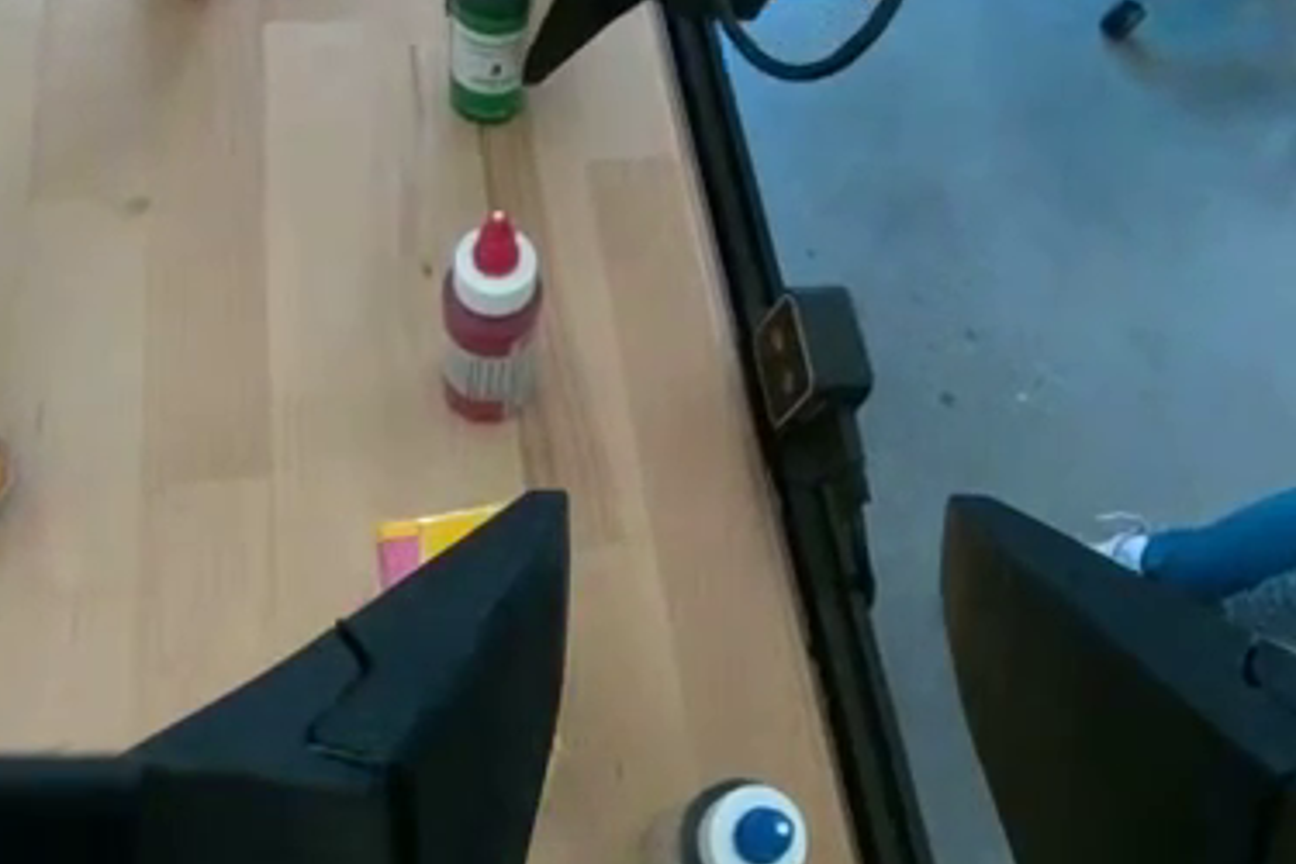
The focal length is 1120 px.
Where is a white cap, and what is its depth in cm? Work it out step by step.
Position in the image: (751, 838)
Edges: (696, 841), (806, 841)
Size in pixels = 806 - 696 = 110 px
Physical size ≈ 3.0 cm
Depth = focal length · physical size / size in pixels = 1120 · 3.0 / 110 = 30.5 cm
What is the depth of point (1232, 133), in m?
1.766
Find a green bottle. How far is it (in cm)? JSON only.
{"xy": [489, 12], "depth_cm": 46.3}
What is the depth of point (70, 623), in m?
0.384
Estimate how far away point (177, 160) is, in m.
0.477
